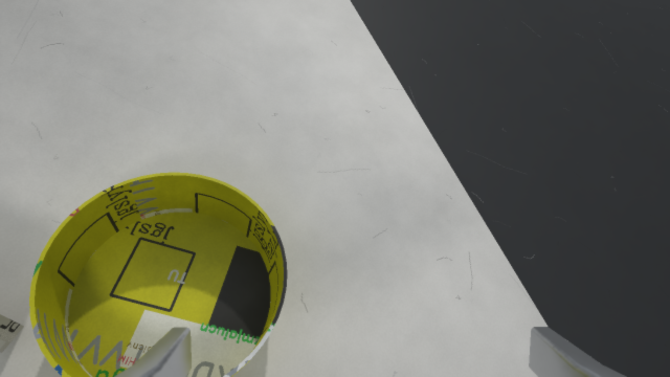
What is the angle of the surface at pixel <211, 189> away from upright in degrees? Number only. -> 1
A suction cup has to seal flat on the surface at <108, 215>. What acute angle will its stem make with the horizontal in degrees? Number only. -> 1
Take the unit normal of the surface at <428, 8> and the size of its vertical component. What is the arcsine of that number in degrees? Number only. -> 90
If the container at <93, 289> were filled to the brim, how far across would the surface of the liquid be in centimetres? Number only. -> 8.4
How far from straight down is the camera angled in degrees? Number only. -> 34
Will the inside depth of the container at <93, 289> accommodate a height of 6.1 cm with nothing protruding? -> Nope
